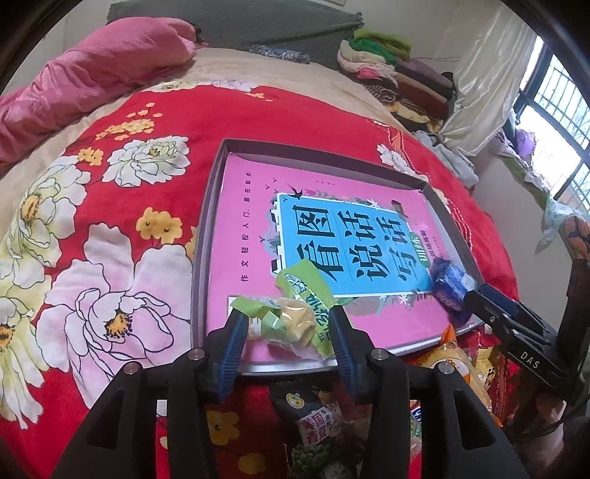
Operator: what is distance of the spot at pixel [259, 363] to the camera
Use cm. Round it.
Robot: 12
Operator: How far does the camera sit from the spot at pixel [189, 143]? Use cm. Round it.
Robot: 24
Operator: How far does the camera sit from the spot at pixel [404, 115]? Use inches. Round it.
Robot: 49
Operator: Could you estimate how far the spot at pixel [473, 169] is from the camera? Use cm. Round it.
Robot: 106
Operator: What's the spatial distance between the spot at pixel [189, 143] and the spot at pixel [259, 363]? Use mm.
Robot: 253
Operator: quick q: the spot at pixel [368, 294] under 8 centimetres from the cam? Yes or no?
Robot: no
